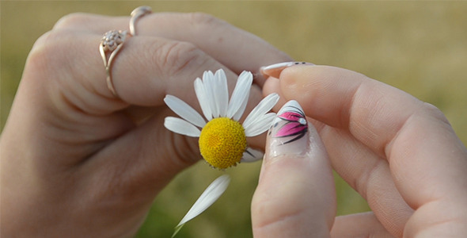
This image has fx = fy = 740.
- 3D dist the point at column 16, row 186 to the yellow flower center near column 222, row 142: 3in
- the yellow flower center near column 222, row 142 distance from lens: 8in
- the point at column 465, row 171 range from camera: 6in
